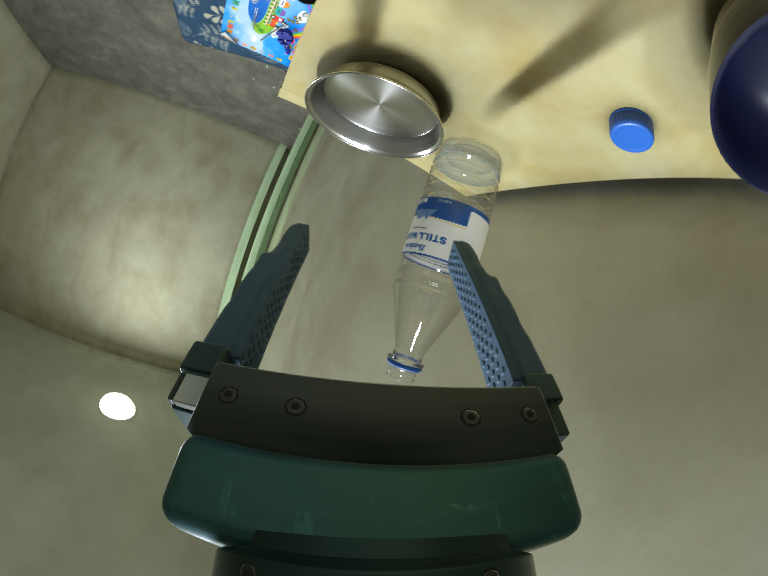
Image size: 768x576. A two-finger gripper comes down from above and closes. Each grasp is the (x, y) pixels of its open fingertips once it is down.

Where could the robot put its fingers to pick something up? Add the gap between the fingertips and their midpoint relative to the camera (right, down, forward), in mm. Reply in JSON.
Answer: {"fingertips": [[593, 123], [668, 130]], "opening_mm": 53, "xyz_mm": [152, -100, 118]}

